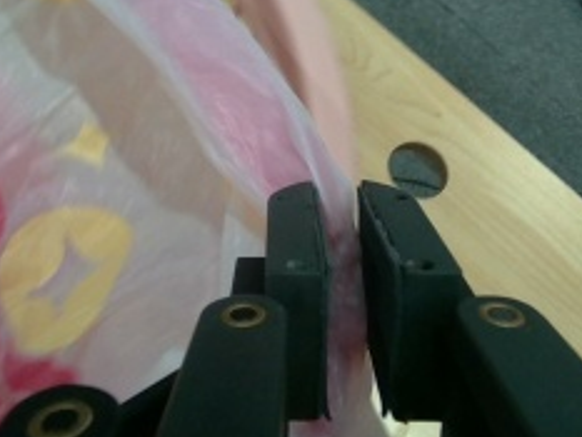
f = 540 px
extra depth of the spot at (510, 53) over the spot at (553, 308): 0.854 metres
farther from lens, the spot at (540, 36) or the spot at (560, 315): the spot at (540, 36)
more remote of the spot at (503, 353) and the spot at (353, 33): the spot at (353, 33)
sensor-to-spot at (565, 146) distance: 1.196 metres
distance the spot at (540, 36) to the spot at (353, 33): 1.032 metres
